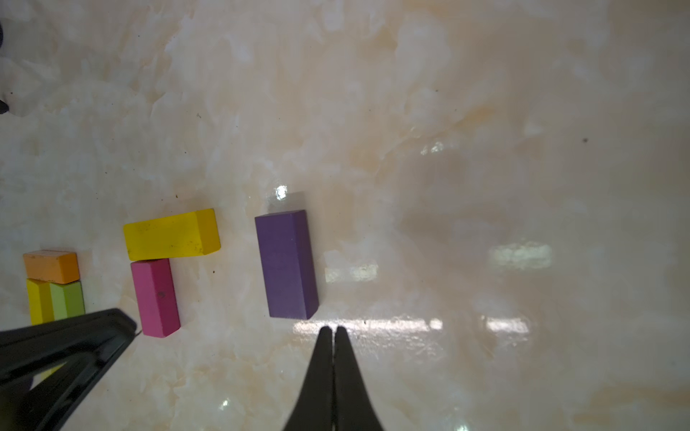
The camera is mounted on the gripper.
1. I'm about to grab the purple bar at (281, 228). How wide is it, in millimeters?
About 32 millimeters across.
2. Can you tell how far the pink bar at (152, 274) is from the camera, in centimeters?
About 19.4 centimeters.
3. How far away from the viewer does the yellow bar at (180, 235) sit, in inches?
Estimated at 7.0 inches.
